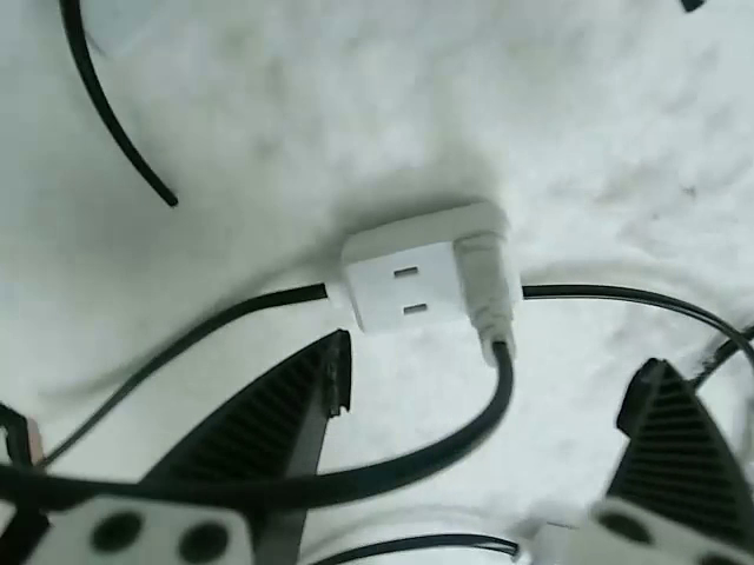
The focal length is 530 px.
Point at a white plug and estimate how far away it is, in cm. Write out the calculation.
Pixel: (428, 270)
Edge pixels: (355, 310), (517, 277)
Span in pixels = √((517 − 355)² + (310 − 277)²) = 165 px
True span ≈ 4.8 cm
Distance = focal length × true span / span in pixels = 530 × 4.8 / 165 = 15.4 cm
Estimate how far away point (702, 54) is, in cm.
13.7
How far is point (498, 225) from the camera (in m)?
0.15
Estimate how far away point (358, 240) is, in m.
0.16
